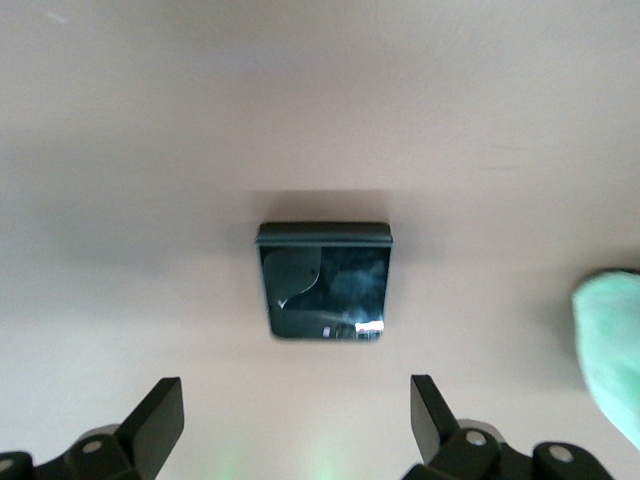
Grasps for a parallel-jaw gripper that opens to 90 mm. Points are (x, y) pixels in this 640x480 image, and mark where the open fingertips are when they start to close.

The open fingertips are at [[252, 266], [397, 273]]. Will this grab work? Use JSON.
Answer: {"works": true}

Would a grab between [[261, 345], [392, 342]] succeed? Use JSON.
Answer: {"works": false, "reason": "misses"}

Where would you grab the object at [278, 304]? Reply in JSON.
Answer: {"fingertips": [[250, 281], [401, 283]]}

